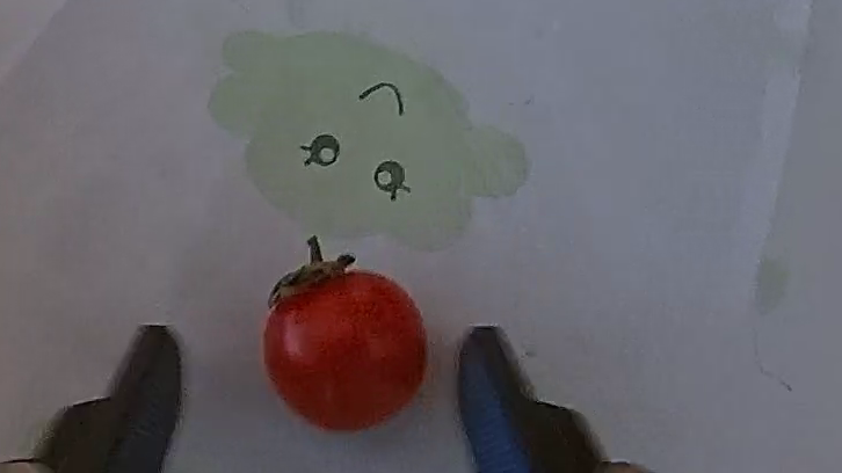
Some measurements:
Determine whether the tomato located at column 342, row 340 is wider than 0.04 metres.
(A) Yes (B) No
B
distance camera the tomato located at column 342, row 340
(A) 0.11 metres (B) 0.07 metres
A
